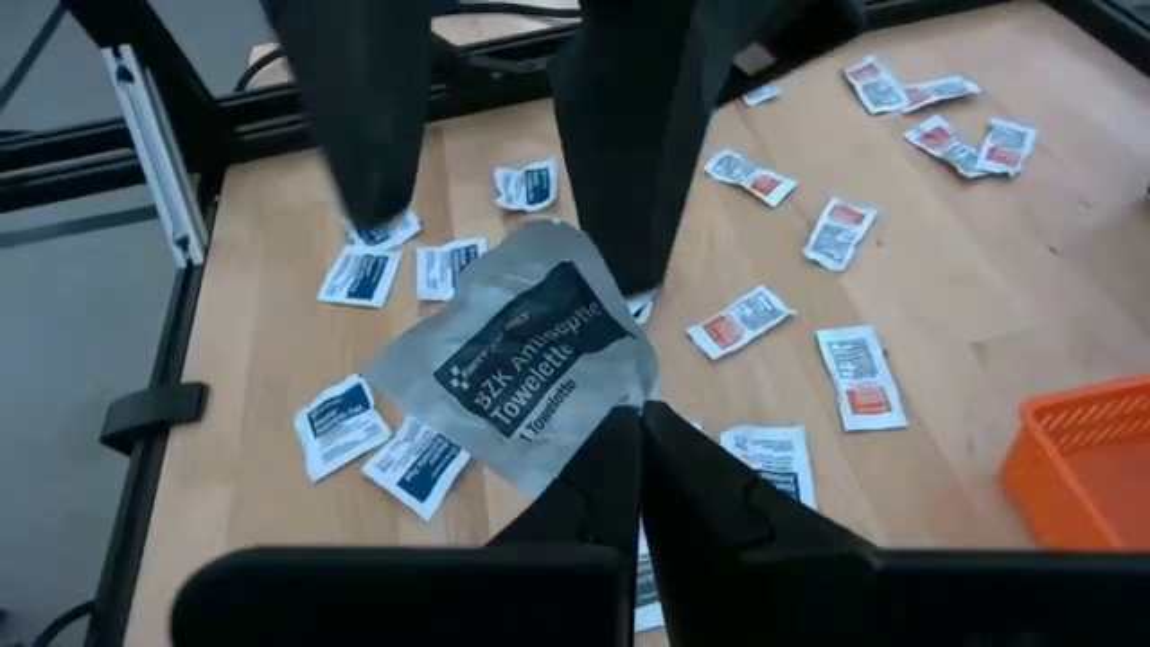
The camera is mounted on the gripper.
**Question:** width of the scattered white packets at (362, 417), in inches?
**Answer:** 1.8 in

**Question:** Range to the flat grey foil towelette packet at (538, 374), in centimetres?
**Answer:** 10.9 cm

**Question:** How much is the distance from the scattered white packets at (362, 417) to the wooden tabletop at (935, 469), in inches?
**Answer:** 12.1 in

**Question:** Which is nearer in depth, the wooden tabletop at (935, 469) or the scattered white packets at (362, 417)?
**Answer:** the wooden tabletop

